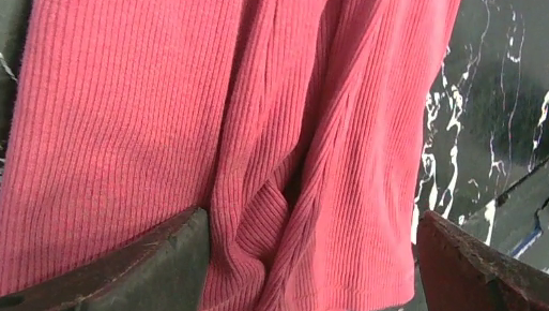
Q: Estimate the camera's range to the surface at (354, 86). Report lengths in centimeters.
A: 15.2cm
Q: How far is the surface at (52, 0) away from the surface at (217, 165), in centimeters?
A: 6.2cm
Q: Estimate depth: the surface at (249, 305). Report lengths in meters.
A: 0.163m
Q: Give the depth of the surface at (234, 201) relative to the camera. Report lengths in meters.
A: 0.147m
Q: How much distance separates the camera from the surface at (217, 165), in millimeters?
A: 144mm
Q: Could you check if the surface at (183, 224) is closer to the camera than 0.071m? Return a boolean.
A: false
